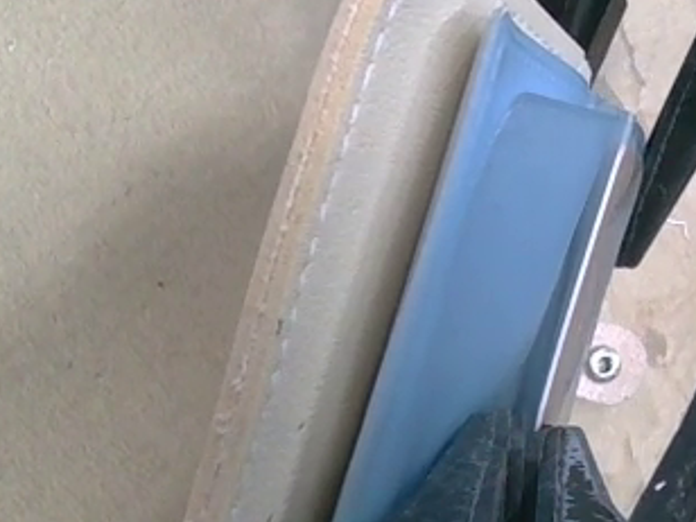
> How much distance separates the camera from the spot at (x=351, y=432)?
11.0 centimeters
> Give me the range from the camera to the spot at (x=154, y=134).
21.8 centimeters
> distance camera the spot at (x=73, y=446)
19.4 centimeters
